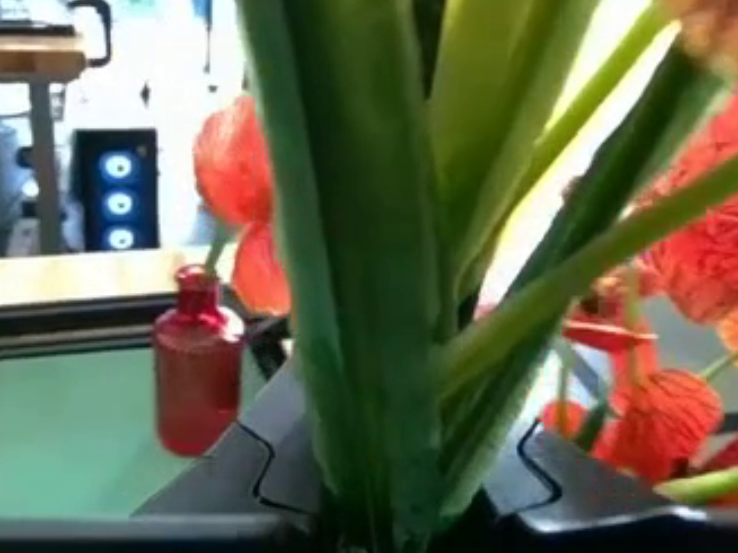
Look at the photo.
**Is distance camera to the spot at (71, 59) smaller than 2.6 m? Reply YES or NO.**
YES.

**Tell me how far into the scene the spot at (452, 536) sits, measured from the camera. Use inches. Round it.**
Approximately 3 in.

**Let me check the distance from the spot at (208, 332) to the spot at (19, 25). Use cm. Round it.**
Approximately 129 cm.

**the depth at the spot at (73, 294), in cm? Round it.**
Approximately 64 cm.

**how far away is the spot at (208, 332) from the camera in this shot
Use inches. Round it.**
Approximately 18 in.

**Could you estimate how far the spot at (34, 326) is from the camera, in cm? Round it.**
Approximately 58 cm.

